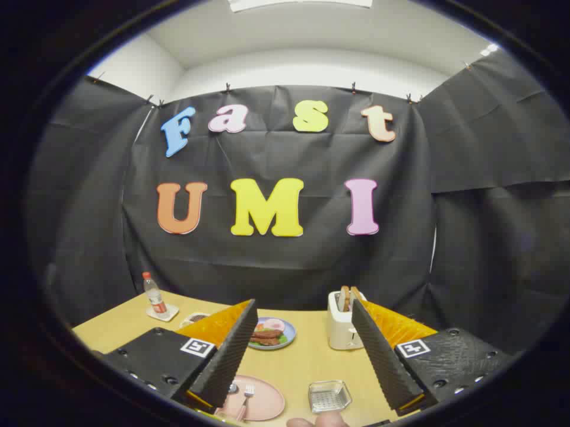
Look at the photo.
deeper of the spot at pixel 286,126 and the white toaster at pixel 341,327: The spot at pixel 286,126
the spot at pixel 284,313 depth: 0.706m
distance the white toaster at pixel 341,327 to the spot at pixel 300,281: 0.446m
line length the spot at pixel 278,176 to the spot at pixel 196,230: 0.520m
